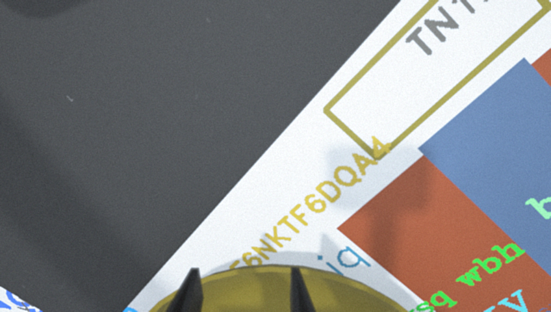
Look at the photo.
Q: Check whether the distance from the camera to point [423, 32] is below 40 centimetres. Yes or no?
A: yes
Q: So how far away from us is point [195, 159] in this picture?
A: Estimated at 20.0 centimetres.
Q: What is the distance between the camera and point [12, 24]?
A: The depth is 17.9 centimetres.
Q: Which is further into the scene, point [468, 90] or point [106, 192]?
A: Point [106, 192], it's more distant.
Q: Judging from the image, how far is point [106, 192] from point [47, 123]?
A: Around 4.9 centimetres.
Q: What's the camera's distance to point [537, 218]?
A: Close to 19.8 centimetres.
